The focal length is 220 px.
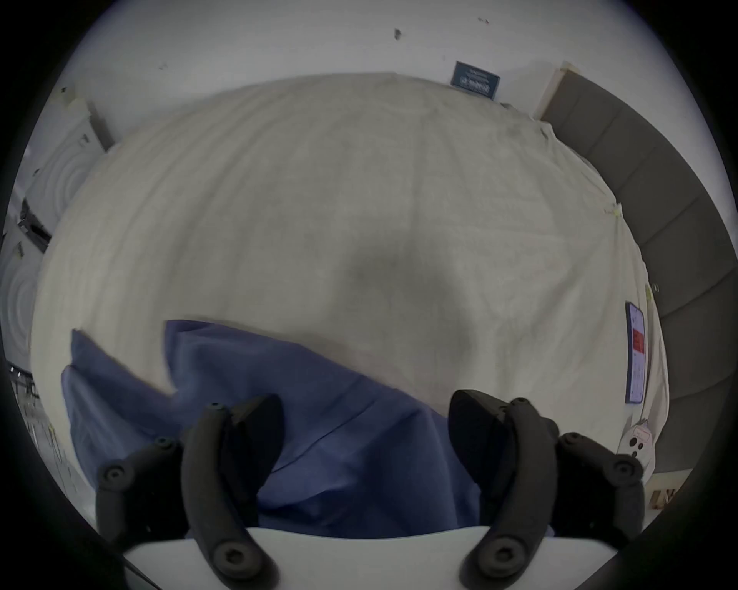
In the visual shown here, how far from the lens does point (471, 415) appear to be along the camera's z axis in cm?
8.7

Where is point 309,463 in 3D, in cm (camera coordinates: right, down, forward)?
(-3.9, 10.9, 11.2)

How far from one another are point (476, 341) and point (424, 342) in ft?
0.15

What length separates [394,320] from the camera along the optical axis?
15.9cm

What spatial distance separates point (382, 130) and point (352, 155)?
9.0 cm

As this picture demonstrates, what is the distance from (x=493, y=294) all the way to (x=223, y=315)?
22.6 cm

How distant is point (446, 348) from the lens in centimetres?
15.4

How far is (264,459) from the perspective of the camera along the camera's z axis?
0.07 m

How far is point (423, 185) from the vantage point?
21.5cm

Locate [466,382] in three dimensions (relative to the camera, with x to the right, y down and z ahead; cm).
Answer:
(7.2, 6.5, 14.5)

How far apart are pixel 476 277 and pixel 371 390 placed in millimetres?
127

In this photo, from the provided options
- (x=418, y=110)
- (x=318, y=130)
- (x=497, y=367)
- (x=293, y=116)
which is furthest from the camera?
(x=418, y=110)

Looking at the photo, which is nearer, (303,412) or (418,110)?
(303,412)

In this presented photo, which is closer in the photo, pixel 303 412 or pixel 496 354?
pixel 303 412

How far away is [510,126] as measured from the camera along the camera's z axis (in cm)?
34.6

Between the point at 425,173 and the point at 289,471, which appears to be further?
the point at 425,173

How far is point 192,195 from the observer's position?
19.3 cm

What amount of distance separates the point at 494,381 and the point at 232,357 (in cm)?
19.6

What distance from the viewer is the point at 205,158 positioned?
0.22 metres

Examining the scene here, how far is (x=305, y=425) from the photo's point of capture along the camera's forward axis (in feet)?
0.40

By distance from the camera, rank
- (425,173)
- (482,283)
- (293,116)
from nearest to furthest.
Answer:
(482,283)
(425,173)
(293,116)

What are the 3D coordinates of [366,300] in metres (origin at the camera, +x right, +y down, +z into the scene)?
(-0.002, 0.003, 0.163)

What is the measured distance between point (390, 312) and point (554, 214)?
28.2 cm
